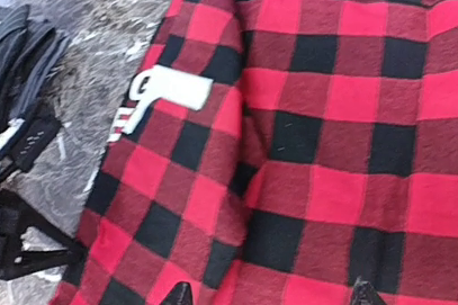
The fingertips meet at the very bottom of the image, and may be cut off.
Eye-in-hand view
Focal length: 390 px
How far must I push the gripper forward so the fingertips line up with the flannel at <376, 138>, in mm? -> 173mm.
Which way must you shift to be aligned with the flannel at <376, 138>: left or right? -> Right.
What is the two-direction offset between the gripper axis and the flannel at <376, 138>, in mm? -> Right 76mm, down 54mm.
